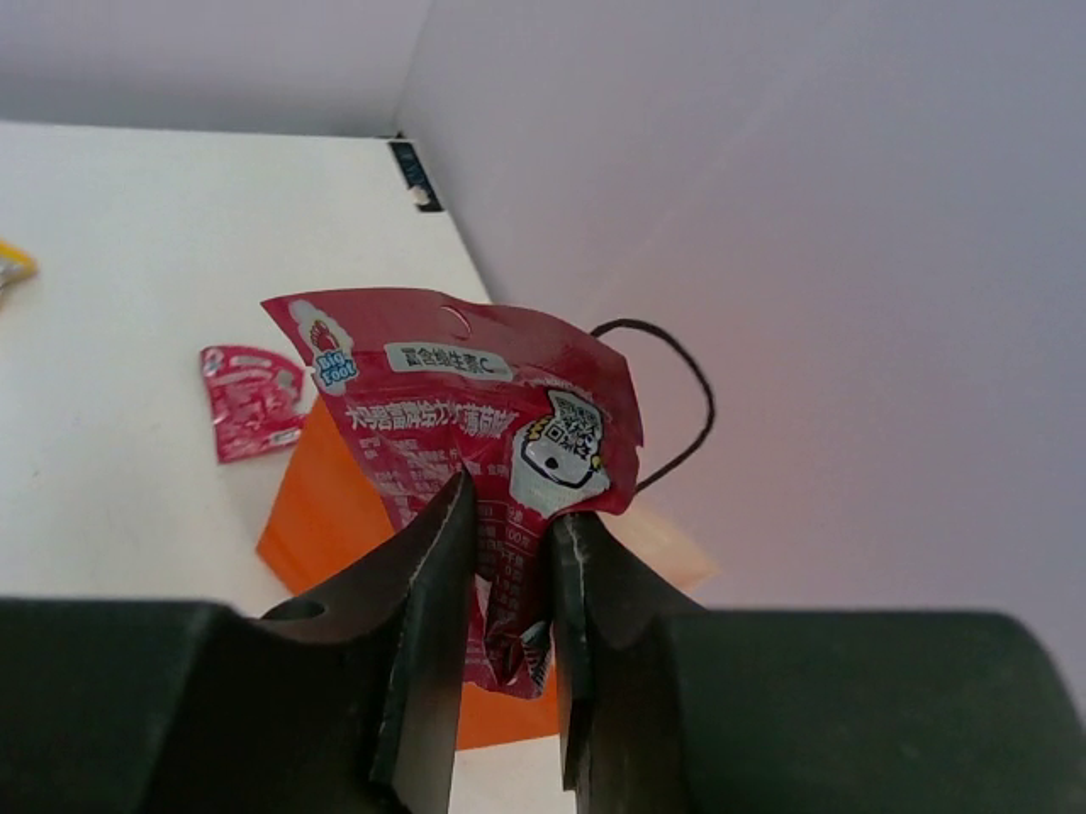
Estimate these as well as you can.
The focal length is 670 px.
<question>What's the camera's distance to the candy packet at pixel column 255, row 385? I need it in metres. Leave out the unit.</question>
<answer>0.558</answer>
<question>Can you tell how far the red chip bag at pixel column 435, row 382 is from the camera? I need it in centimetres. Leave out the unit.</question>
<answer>13.2</answer>
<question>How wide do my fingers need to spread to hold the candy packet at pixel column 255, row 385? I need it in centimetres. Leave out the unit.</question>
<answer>7.3</answer>
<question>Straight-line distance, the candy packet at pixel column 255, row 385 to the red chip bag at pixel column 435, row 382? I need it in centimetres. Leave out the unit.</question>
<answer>48.1</answer>
